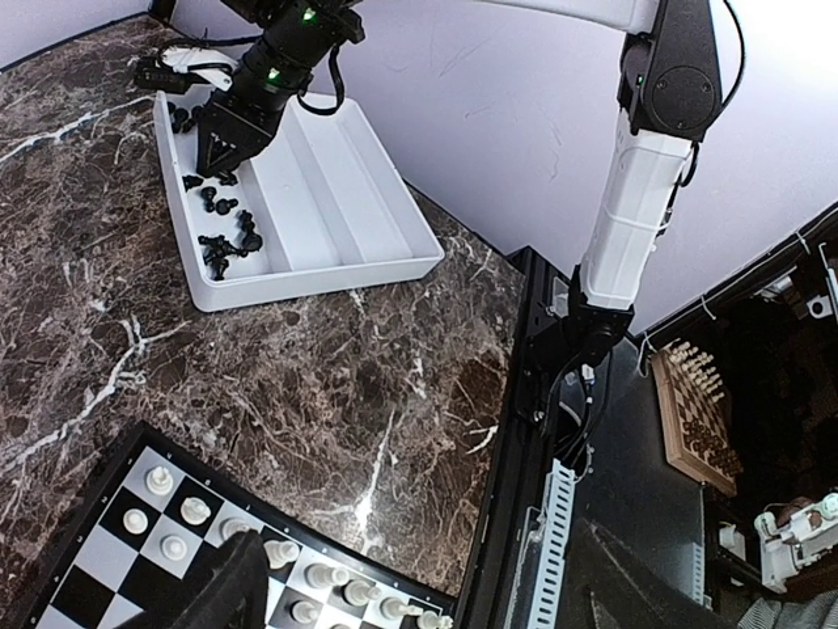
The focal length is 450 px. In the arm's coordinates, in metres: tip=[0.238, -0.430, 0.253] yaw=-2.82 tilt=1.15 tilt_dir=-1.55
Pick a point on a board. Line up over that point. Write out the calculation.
Board: pixel (111, 573)
Where the gripper would land: (226, 574)
Gap right in the picture ≈ -0.076 m
Gap up in the picture ≈ -0.017 m
Picture right, in the arm's axes = (cos(yaw), sin(yaw)) = (cos(-2.82), sin(-2.82)) = (-0.949, -0.316)
Picture up, in the arm's axes = (-sin(yaw), cos(yaw)) = (0.316, -0.949)
Move = gap right × picture right + gap up × picture up = -0.076 × (-0.949, -0.316) + (-0.017) × (0.316, -0.949) = (0.067, 0.040) m
New position = tip + move = (0.238, -0.430) + (0.067, 0.040) = (0.305, -0.390) m
Distance to move = √(0.067² + 0.040²) = 0.078 m
Lined up before the move (within 0.02 m)? 0.078 ≥ 0.02, so no
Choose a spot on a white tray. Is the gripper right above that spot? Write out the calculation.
White tray: pixel (342, 226)
Where the gripper would land: (226, 574)
Gap right in the picture ≈ 0.048 m
Gap up in the picture ≈ 0.335 m
Picture right, in the arm's axes = (cos(yaw), sin(yaw)) = (cos(-2.82), sin(-2.82)) = (-0.949, -0.316)
Picture up, in the arm's axes = (-sin(yaw), cos(yaw)) = (0.316, -0.949)
Move = gap right × picture right + gap up × picture up = 0.048 × (-0.949, -0.316) + 0.335 × (0.316, -0.949) = (0.060, -0.333) m
New position = tip + move = (0.238, -0.430) + (0.060, -0.333) = (0.298, -0.763) m
Distance to move = √(0.060² + (-0.333)²) = 0.338 m
Lined up (within 0.02 m)? 0.338 ≥ 0.02, so no
